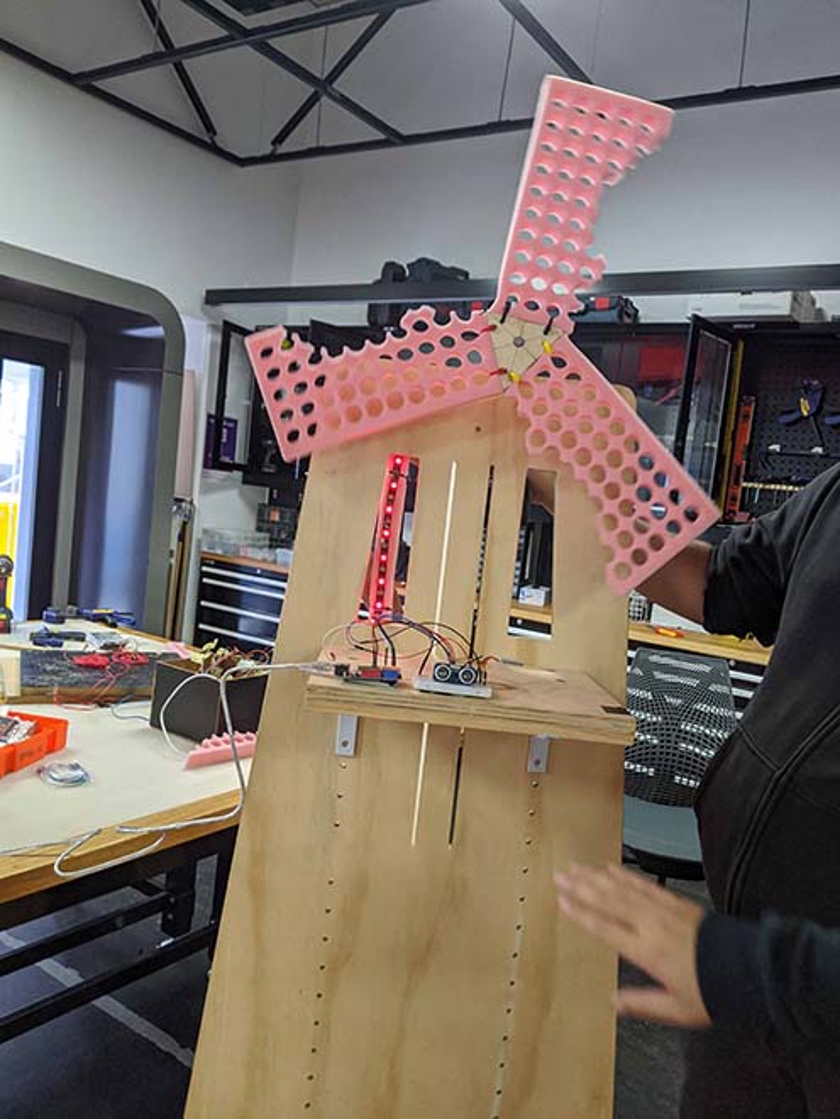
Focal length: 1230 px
In this picture, how far from the camera is the wooden stand, in meters? Format: JSON Answer: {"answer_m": 1.43}
What does the wooden stand measure across, in meters? Format: JSON Answer: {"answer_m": 0.44}
